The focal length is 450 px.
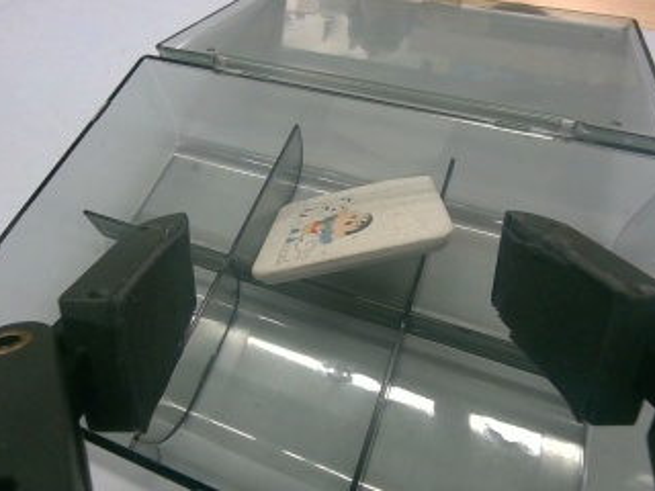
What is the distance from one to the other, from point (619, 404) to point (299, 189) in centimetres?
12.9

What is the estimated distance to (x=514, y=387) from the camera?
14.1 cm

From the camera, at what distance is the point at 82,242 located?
16.0 cm

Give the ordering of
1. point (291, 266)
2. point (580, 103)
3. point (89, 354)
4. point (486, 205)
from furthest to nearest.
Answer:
point (580, 103) > point (486, 205) > point (291, 266) > point (89, 354)

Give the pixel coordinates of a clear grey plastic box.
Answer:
[310,338]

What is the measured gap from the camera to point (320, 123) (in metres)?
0.167

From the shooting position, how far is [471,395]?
141 mm

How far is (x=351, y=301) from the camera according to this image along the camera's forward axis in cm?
13.6

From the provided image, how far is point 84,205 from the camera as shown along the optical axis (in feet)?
0.511

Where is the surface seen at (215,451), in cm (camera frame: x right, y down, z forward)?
(-3.5, 6.5, 13.9)

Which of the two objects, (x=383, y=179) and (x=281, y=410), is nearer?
(x=281, y=410)

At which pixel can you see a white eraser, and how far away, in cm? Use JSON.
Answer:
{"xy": [355, 226], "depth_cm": 13.4}

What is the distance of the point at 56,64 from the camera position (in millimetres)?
242

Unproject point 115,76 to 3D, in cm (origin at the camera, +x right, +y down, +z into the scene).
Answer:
(-11.3, -9.0, 23.2)

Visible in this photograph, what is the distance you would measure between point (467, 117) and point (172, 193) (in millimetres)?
120

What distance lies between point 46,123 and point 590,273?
24.4cm

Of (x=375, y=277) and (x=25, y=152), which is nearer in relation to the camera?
(x=375, y=277)

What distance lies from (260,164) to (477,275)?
9.9cm

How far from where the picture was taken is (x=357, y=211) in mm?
141
